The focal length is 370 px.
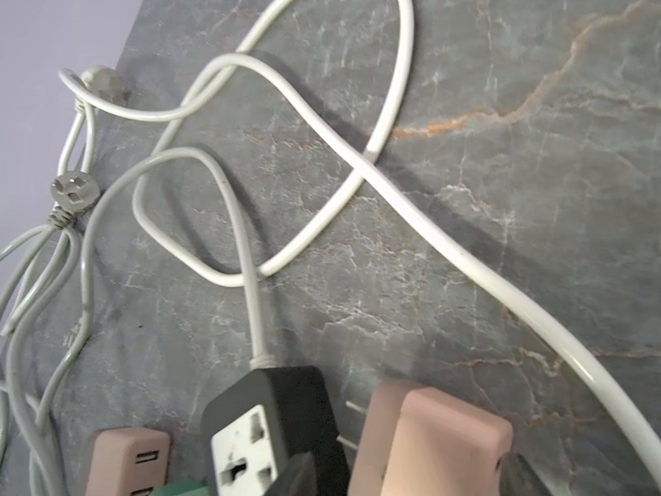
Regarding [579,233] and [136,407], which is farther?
[136,407]

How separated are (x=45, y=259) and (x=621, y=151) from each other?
0.535 meters

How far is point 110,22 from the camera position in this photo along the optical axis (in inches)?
20.10

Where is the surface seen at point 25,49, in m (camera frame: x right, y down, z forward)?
(-0.316, -0.197, 0.481)

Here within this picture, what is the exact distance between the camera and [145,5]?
466 millimetres

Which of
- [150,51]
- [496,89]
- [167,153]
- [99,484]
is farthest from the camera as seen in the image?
[150,51]

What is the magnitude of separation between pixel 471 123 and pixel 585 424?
0.389ft

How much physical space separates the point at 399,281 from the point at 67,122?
1.679 ft

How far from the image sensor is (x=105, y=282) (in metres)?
0.364

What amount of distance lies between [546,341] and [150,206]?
0.321 m

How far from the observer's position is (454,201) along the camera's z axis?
15.2 cm

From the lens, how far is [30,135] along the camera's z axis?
504 millimetres

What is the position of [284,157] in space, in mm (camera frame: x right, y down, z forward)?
(-25, -51, 238)

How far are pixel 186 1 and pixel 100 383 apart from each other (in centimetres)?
32.9

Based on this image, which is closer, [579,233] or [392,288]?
[579,233]

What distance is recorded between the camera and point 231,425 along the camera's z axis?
16.5cm

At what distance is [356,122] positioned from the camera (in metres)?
0.203

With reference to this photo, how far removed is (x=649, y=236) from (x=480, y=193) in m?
0.062

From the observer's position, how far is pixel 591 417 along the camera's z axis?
10.1 centimetres

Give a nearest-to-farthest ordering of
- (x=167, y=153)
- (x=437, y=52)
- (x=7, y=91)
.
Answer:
(x=437, y=52)
(x=167, y=153)
(x=7, y=91)

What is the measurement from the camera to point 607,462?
3.76 inches

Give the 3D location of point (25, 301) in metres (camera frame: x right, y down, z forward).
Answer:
(-0.298, 0.053, 0.441)

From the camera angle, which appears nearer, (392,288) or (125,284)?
(392,288)
